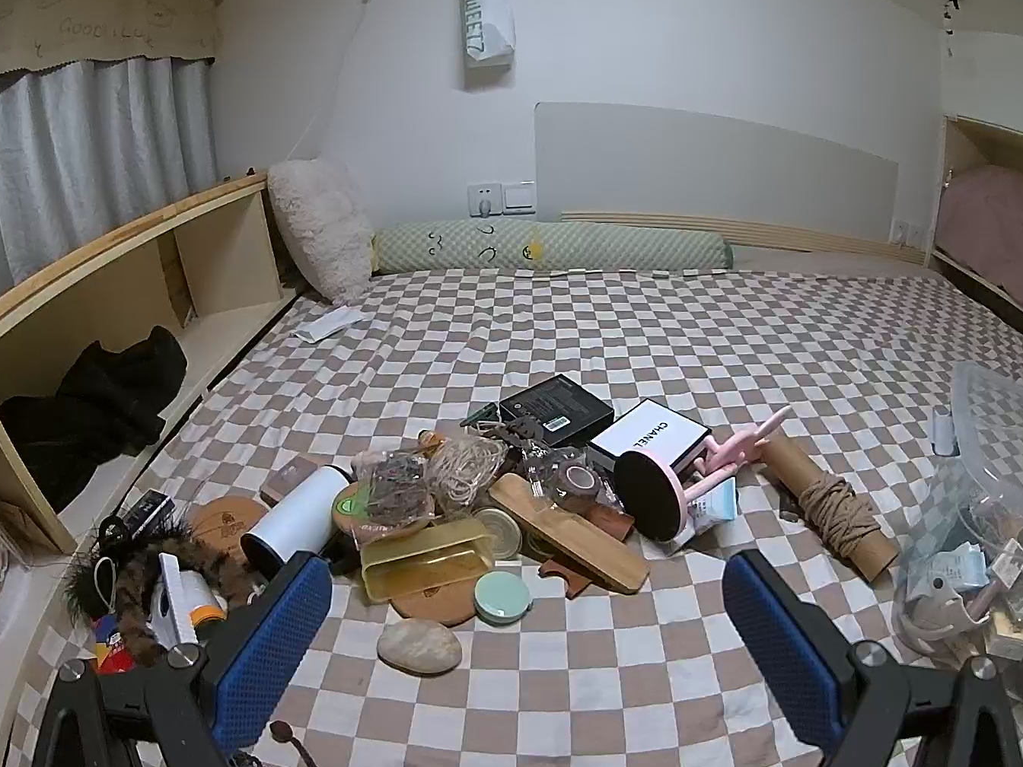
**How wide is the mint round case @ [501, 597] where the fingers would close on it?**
roughly 0.052 meters

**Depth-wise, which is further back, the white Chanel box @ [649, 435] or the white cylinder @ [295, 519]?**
the white Chanel box

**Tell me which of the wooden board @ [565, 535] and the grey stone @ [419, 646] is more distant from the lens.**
the wooden board

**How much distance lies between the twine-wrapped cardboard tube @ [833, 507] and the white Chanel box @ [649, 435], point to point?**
roughly 0.220 meters

